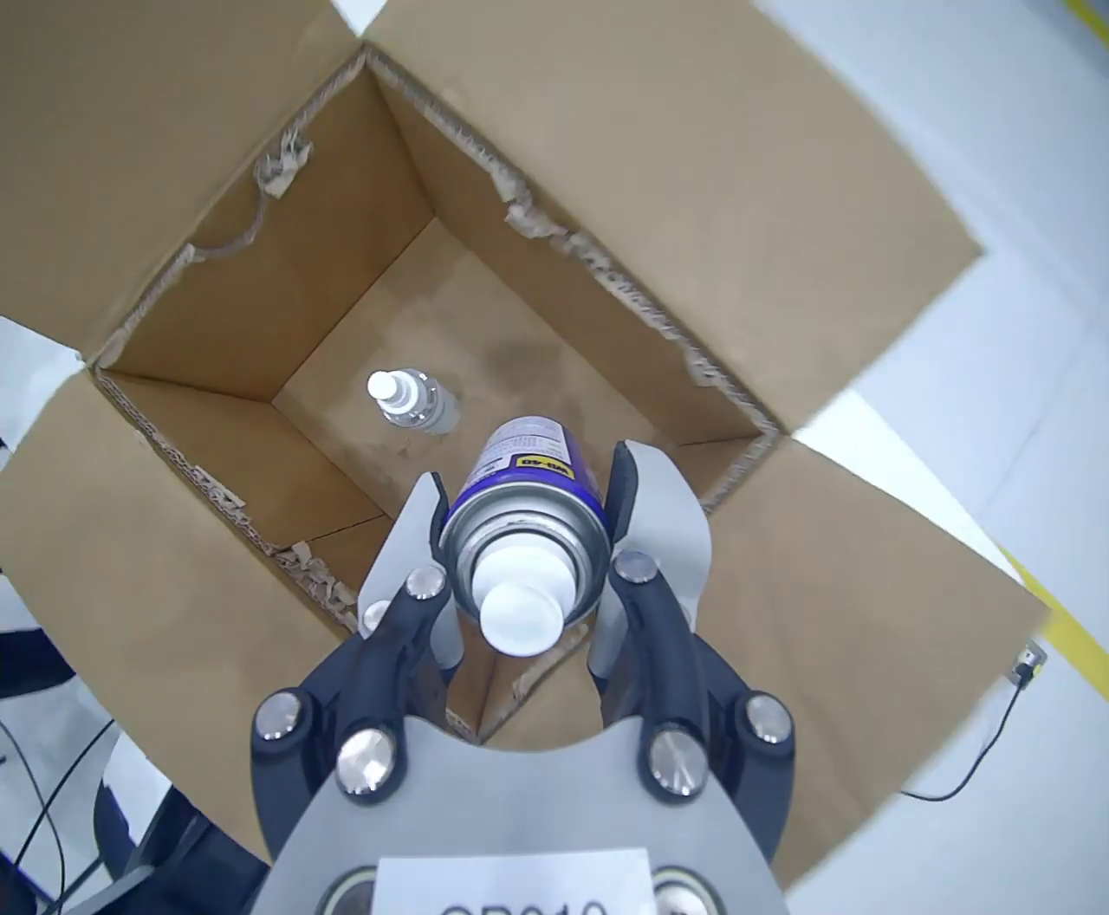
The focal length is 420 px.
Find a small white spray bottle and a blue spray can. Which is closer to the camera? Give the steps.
Small white spray bottle: pixel (411, 401), depth ≈ 26.0 cm
Blue spray can: pixel (524, 511), depth ≈ 9.6 cm
Comparison: 9.6 < 26.0
Answer: blue spray can
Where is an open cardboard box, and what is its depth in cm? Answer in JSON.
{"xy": [779, 217], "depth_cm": 19.1}
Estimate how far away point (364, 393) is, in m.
0.366
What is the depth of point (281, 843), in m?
0.057
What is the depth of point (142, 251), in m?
0.210
